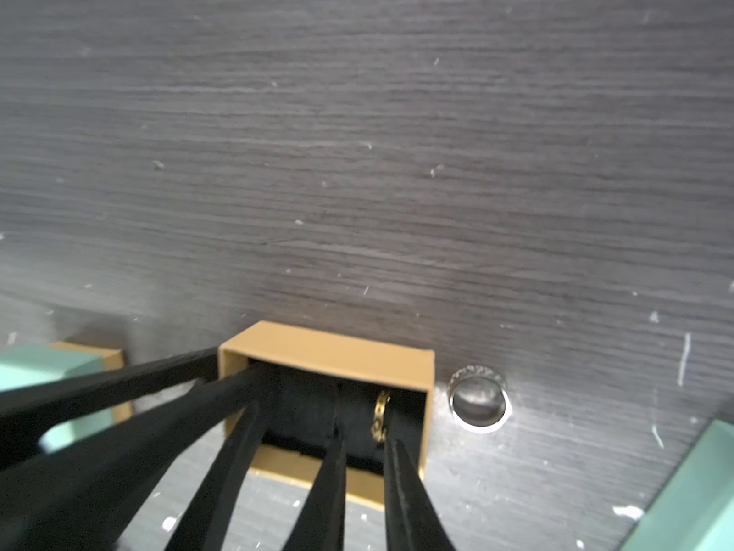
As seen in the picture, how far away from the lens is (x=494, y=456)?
118mm

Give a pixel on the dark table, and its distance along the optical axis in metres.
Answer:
[376, 143], 0.109 metres

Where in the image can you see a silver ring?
(478, 400)

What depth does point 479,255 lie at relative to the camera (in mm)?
106

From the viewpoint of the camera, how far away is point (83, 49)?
0.136 metres

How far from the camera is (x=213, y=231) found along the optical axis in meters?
0.135

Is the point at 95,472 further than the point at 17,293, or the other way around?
the point at 17,293

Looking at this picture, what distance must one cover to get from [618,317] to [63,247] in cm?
24.9

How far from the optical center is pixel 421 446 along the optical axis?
10.6 centimetres

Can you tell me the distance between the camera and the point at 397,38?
10.1 cm

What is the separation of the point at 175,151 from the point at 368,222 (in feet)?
0.291

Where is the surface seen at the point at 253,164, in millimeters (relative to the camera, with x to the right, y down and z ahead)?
(-45, -41, 124)

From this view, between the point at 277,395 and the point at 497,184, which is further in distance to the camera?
the point at 277,395

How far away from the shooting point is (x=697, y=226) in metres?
0.087

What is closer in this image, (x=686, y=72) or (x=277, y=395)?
(x=686, y=72)

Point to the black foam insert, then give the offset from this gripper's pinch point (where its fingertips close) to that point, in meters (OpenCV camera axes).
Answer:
(309,410), offset (-0.026, -0.001, 0.029)

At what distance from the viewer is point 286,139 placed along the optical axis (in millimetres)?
118

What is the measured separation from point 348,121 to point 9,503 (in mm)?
122

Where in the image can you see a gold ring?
[381,415]

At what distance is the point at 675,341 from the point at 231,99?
17.3 cm

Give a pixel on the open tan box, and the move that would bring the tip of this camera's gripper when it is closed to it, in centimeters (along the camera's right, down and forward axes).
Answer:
[328, 345], offset (-1.7, -2.6, 2.2)

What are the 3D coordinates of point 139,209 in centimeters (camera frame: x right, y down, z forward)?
(-10.5, -2.8, 14.4)
